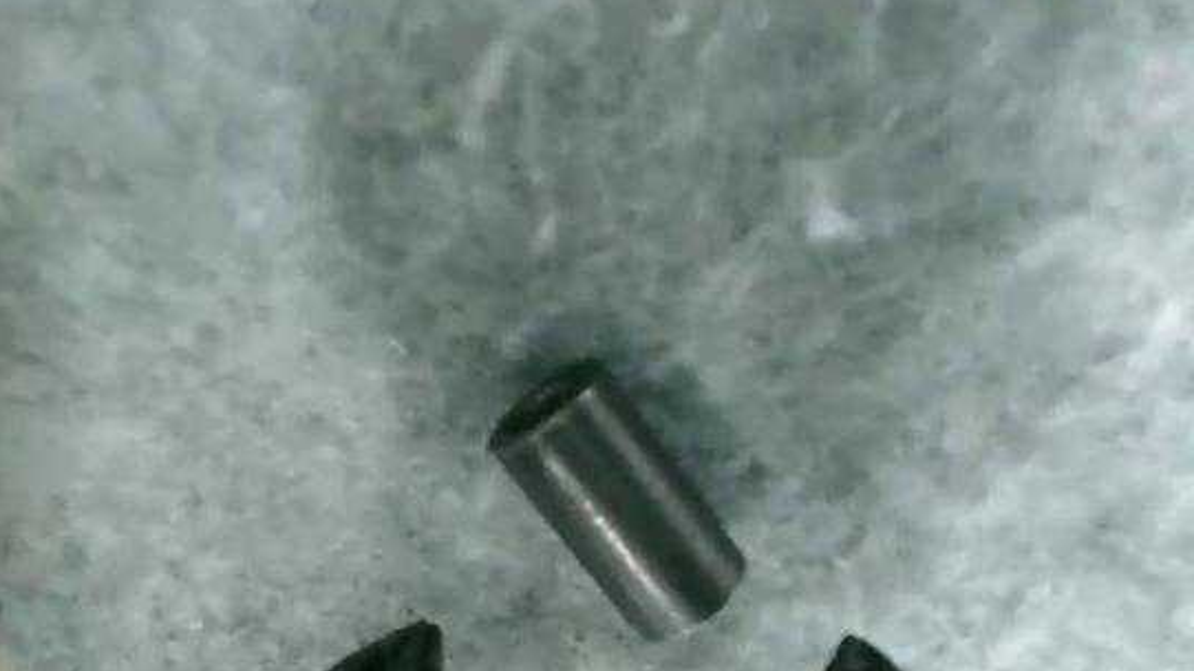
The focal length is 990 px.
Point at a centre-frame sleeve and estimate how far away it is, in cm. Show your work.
Pixel: (619, 502)
Opposite edges: (536, 394), (710, 614)
Apparent size = √((710 − 536)² + (614 − 394)²) = 280 px
Actual size ≈ 3.9 cm
Depth = focal length × actual size ÷ apparent size = 990 × 3.9 ÷ 280 = 13.8 cm
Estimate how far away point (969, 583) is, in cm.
14.2
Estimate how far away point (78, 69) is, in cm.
12.5
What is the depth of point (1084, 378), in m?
0.132
